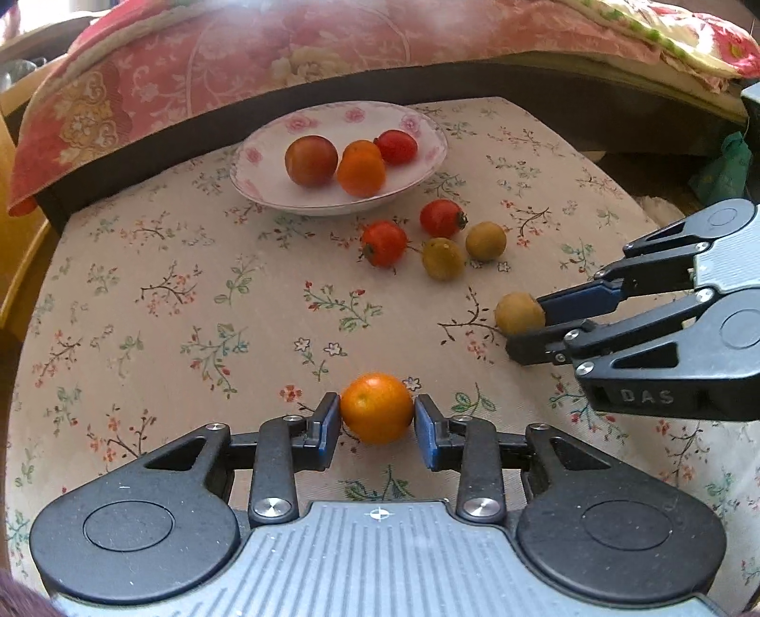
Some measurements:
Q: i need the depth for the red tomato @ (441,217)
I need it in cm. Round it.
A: Maybe 23cm.
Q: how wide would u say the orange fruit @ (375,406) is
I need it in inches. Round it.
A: It's about 1in across.
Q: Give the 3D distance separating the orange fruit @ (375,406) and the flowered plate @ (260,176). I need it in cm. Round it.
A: Close to 23cm.
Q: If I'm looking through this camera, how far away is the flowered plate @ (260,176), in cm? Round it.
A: Estimated at 27cm.
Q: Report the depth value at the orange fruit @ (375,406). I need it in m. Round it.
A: Estimated at 0.14m.
